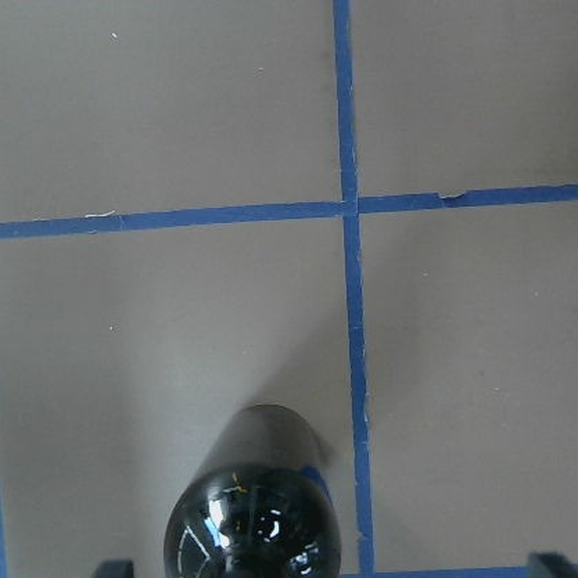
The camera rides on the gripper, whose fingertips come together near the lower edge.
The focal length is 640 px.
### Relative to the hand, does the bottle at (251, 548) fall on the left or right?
For the bottle at (251, 548), it's left.

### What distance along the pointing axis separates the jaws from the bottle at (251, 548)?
I'd say 7.4 cm.

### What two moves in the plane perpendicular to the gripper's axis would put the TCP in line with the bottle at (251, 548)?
It's 2.2 cm left and 2.7 cm down in the gripper's frame.

